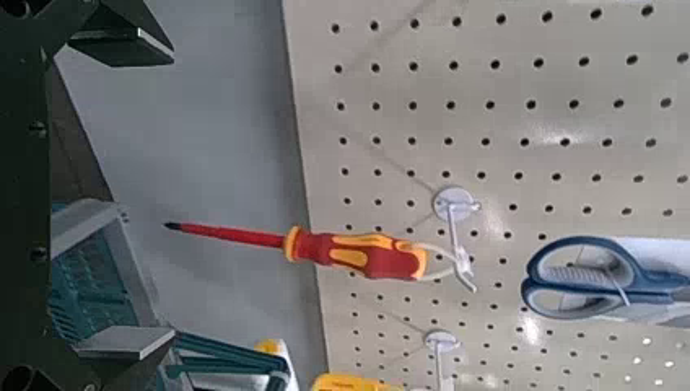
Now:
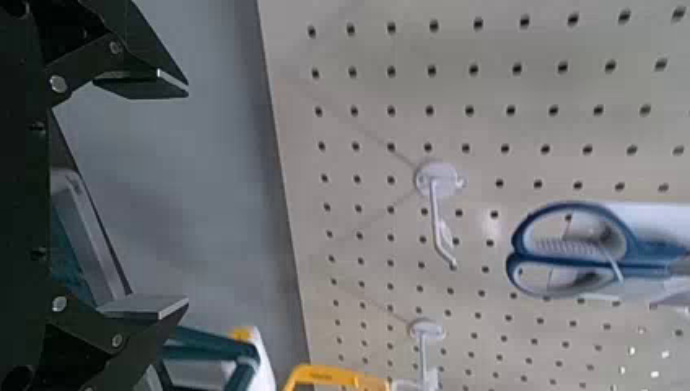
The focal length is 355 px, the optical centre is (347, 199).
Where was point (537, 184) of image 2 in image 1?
[548, 209]
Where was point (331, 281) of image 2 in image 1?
[351, 294]
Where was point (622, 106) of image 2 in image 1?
[629, 140]
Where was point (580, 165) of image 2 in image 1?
[589, 192]
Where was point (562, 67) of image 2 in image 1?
[573, 104]
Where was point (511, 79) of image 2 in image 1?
[525, 114]
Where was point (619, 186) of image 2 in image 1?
[625, 211]
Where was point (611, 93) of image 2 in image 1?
[619, 128]
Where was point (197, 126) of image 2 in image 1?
[225, 149]
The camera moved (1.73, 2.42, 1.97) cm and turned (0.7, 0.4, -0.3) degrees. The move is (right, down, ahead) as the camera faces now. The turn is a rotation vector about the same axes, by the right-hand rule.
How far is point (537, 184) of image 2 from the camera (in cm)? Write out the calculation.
Same point in image 1: (548, 209)
Lens distortion: small
Without the rotation = (548, 209) rotated by (-0.7, -0.4, 0.3) degrees = (545, 214)
Disparity in y = 214 - 184 = 30 px
Pixels from centre = 214 - 199 = 15 px
Depth = (focal length * move down - pixels from centre * move ahead) / disparity = (355 * 2.42 - 15 * 1.97) / 30 = (859.1 - 29.55) / 30 = 829.55 / 30 = 27.7 cm
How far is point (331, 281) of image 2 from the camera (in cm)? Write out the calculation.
Same point in image 1: (351, 294)
Lens distortion: small
Without the rotation = (351, 294) rotated by (-0.7, -0.4, 0.3) degrees = (348, 299)
Disparity in y = 299 - 281 = 18 px
Pixels from centre = 299 - 199 = 100 px
Depth = (focal length * move down - pixels from centre * move ahead) / disparity = (355 * 2.42 - 100 * 1.97) / 18 = (859.1 - 197) / 18 = 662.1 / 18 = 36.8 cm
